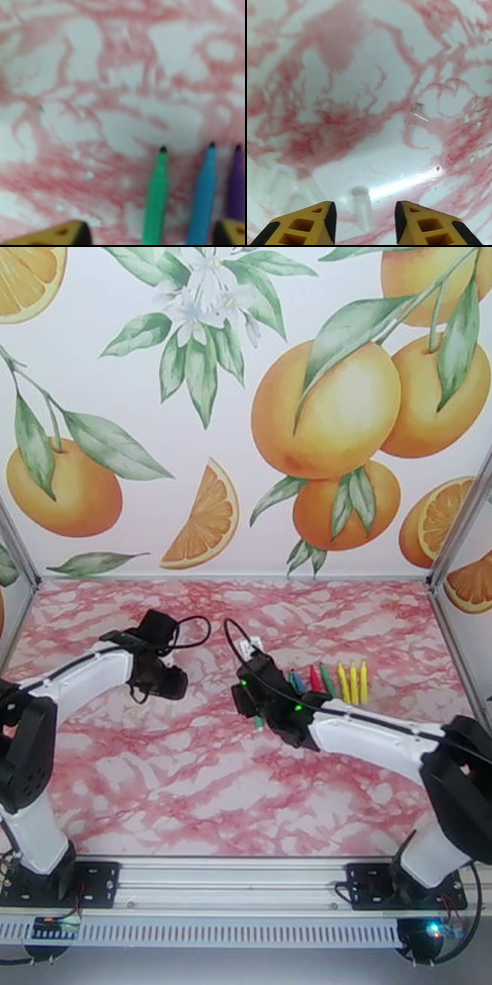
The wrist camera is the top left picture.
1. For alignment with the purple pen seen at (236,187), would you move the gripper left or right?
right
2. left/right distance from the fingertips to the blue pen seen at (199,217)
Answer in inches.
right: 1.2
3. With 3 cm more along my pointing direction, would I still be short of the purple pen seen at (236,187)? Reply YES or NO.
YES.
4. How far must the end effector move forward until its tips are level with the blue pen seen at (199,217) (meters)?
0.057
